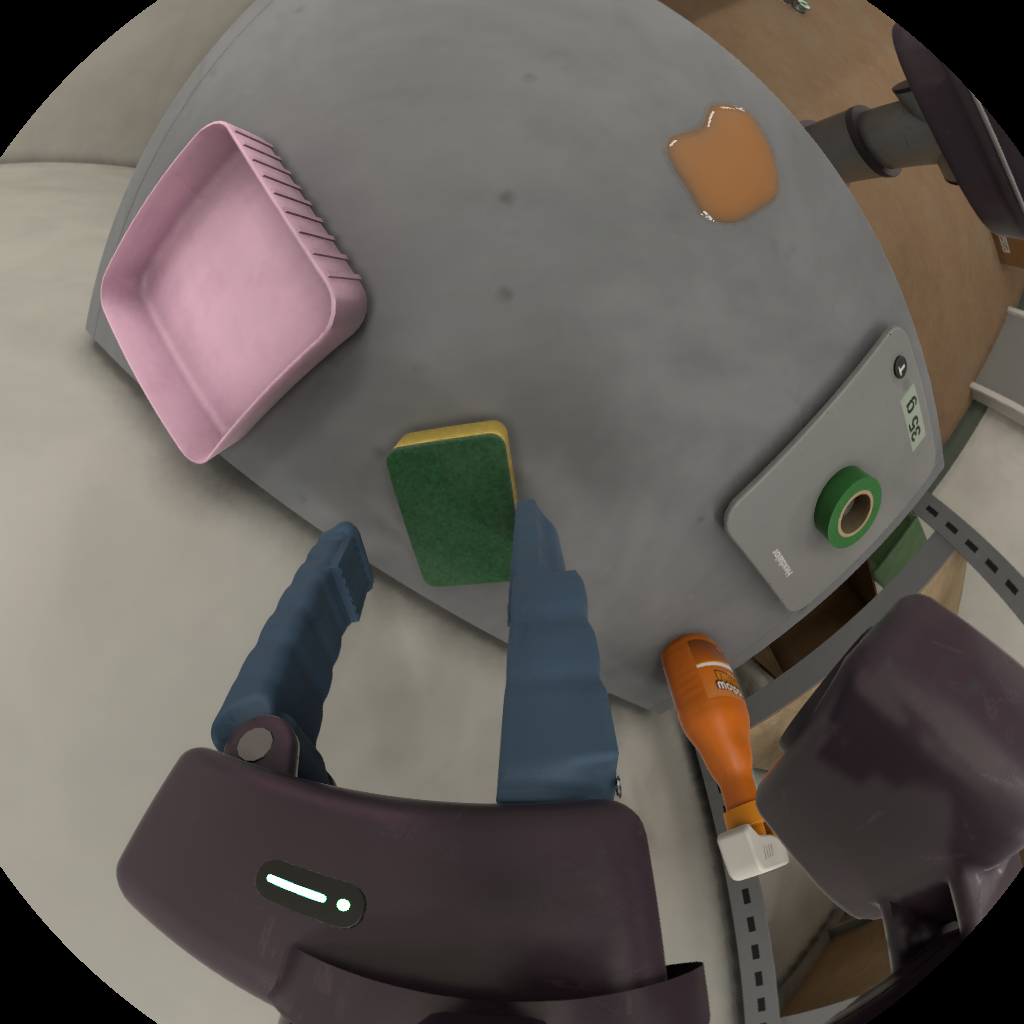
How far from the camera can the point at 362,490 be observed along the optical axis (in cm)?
23.6

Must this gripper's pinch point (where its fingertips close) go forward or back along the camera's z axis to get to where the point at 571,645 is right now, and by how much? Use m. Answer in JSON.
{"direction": "back", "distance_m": 0.109}

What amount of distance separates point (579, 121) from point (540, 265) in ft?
0.308

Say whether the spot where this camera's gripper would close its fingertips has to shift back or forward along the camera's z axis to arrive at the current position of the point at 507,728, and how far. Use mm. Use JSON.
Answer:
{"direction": "back", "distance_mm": 129}

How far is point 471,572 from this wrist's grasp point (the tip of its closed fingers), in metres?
0.052

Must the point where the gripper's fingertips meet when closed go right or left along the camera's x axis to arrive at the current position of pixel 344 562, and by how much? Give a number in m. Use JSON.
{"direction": "left", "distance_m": 0.078}

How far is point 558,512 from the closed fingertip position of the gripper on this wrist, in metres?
0.056

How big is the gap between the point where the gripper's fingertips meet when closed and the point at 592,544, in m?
0.081

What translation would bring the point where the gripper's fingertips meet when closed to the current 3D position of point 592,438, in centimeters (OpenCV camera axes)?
(4.4, -5.4, 2.2)

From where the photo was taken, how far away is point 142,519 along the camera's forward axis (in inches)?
6.16

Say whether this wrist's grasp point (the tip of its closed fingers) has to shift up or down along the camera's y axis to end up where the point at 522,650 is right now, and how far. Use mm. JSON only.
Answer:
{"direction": "down", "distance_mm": 22}

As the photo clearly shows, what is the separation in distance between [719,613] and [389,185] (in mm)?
397

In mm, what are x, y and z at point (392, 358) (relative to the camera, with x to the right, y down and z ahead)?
(-67, -86, 192)

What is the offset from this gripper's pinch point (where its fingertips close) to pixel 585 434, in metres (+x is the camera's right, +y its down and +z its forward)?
(0.040, -0.056, 0.021)

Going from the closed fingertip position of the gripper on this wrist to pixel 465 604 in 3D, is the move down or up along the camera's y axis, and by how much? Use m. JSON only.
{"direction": "down", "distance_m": 0.062}

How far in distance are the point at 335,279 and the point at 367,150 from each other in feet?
0.298

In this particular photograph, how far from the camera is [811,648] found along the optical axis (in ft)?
2.183

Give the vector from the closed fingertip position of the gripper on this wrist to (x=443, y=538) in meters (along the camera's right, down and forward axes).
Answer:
(-0.043, 0.005, 0.021)

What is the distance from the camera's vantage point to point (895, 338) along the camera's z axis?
14.3 cm

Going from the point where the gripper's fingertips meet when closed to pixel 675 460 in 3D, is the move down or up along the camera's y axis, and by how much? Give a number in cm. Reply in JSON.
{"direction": "up", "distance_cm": 4.3}
